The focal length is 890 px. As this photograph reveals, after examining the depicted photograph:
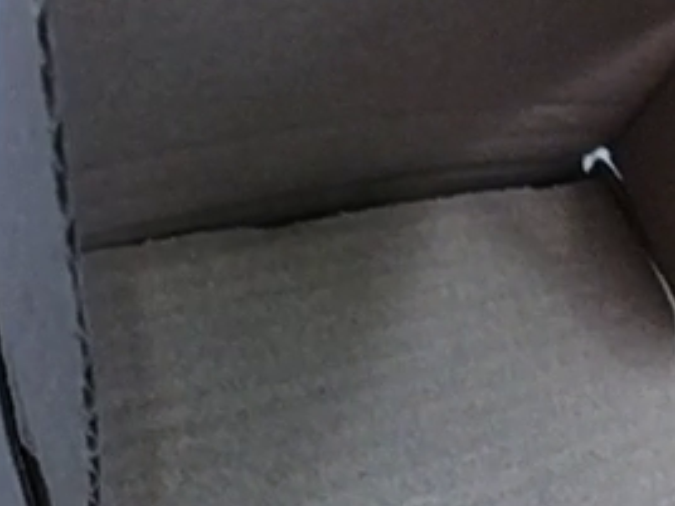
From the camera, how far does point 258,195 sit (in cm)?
11.6

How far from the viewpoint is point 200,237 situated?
119 mm

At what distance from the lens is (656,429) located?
12.7 cm

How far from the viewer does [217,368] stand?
0.109 meters

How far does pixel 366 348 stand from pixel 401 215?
2.4 centimetres

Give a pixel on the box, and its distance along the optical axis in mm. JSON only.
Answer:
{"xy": [374, 401], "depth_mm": 113}

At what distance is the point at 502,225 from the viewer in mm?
136

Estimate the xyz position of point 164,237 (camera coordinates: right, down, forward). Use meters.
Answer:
(-0.023, -0.002, 0.117)

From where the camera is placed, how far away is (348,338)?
11.7 centimetres

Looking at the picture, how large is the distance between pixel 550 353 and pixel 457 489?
0.028 meters

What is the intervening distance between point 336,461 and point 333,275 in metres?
0.027

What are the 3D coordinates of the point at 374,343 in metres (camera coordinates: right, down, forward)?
(0.005, 0.012, 0.118)

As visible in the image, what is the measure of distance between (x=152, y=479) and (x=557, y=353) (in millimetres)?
62

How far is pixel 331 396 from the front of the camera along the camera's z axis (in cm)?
11.2

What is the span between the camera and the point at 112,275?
0.367ft
